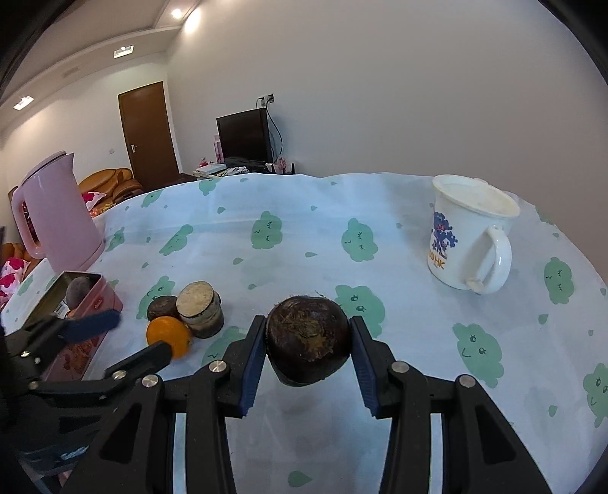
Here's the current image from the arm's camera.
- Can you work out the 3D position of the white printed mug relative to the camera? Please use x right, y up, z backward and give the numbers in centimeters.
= [13.9, 3.7, -15.6]
